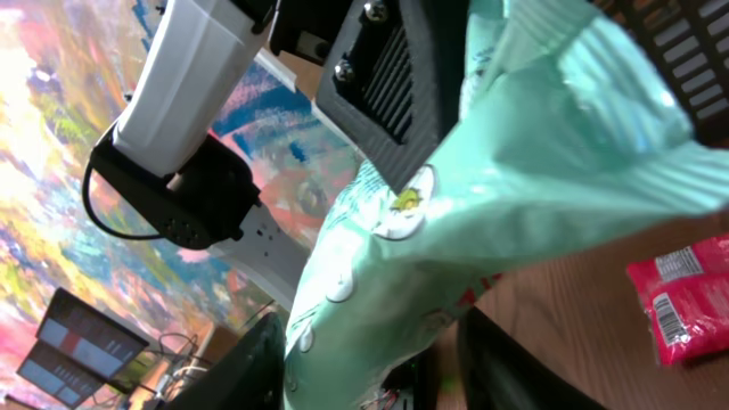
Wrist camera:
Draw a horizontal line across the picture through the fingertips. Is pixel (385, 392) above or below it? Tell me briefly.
Pixel (385, 392) appears below the fingertips in the picture.

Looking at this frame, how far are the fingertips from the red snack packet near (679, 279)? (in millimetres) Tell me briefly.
375 mm away.

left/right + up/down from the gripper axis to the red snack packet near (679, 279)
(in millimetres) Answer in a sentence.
It's 287 mm to the right and 129 mm down.

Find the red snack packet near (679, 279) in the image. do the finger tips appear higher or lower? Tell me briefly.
The finger tips are lower in the image.

